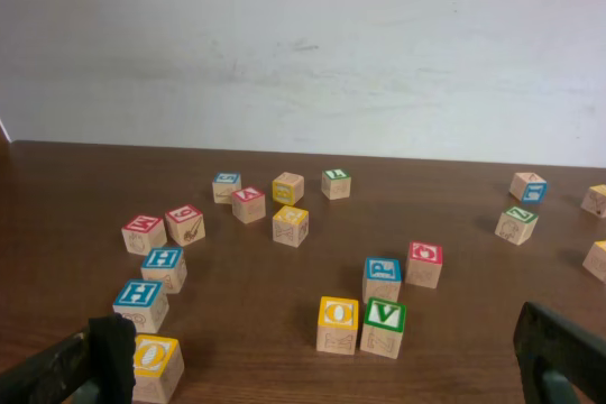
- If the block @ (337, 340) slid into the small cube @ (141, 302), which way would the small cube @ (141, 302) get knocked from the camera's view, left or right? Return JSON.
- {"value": "left"}
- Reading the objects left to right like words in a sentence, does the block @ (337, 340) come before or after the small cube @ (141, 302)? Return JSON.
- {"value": "after"}
